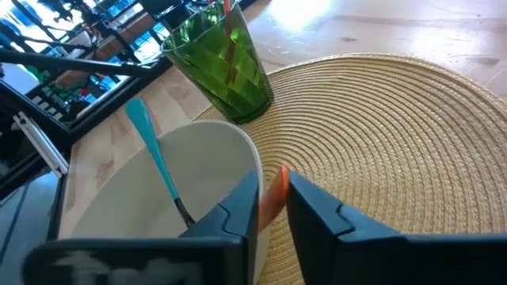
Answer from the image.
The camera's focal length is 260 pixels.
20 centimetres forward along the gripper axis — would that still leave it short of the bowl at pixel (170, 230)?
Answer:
no
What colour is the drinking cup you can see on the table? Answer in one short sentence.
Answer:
The cup is green.
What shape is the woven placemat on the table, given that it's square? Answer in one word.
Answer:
Round
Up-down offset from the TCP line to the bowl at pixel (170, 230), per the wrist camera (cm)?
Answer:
down: 10.8 centimetres
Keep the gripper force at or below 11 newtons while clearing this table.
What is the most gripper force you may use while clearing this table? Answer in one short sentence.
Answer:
I may use at most 11 newtons of gripper force.
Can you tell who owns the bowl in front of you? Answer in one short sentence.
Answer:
I can't tell who owns the bowl from this photo.
